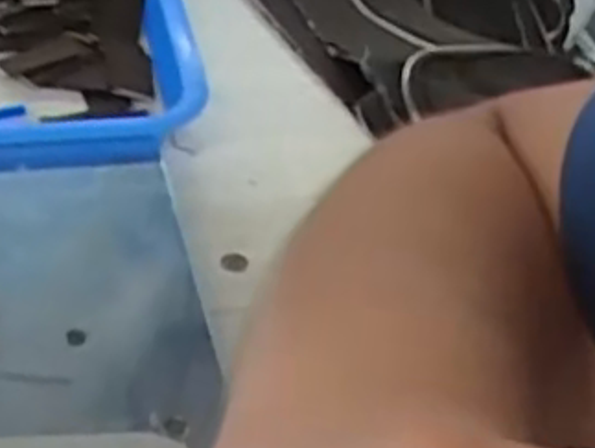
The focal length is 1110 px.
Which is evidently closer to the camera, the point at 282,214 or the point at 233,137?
the point at 282,214

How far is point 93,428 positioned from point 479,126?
0.17 meters

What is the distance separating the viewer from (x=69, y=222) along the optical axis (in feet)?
1.52

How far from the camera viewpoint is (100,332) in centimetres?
41.8

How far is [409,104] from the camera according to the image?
0.55 m

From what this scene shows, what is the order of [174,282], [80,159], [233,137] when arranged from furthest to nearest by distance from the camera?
[233,137] > [80,159] > [174,282]

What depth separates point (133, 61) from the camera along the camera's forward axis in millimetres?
577

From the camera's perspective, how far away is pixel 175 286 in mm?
445

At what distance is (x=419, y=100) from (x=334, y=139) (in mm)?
46

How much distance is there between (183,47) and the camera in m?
0.56

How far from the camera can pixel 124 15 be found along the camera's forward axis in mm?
595

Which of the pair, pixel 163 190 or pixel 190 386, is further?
pixel 163 190

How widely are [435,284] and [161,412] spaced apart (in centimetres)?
15.5

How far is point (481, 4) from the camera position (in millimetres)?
912

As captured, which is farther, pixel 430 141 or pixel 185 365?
pixel 185 365

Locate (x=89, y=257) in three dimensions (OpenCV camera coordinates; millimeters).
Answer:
(-85, 14, 451)

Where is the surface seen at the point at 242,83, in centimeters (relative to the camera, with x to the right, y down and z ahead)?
(-2.9, -7.5, 59.3)

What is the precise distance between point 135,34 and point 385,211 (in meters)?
0.31

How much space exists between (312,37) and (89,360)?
0.913 ft

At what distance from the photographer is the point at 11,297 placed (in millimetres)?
426

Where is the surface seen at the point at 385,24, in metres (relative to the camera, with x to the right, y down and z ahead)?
(0.052, -0.119, 0.666)

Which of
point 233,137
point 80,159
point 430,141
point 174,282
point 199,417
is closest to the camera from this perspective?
point 430,141

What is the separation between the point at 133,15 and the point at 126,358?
0.25 meters
